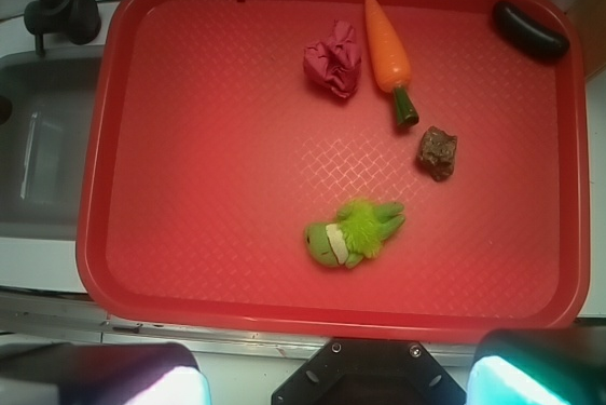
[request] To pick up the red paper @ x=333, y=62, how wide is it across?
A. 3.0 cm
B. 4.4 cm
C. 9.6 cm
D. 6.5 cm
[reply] B. 4.4 cm
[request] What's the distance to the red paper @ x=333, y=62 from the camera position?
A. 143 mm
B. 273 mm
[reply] B. 273 mm
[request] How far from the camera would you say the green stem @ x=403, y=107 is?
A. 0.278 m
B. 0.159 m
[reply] A. 0.278 m
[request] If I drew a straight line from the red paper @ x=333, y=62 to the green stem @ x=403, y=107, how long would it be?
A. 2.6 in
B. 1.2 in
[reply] A. 2.6 in
